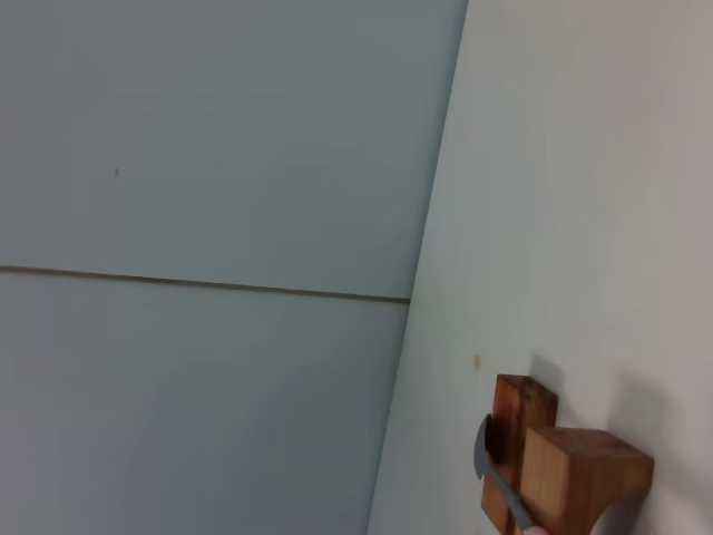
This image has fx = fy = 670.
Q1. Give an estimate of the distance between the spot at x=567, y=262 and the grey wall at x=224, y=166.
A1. 31.0 cm.

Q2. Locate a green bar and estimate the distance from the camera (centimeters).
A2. Not visible.

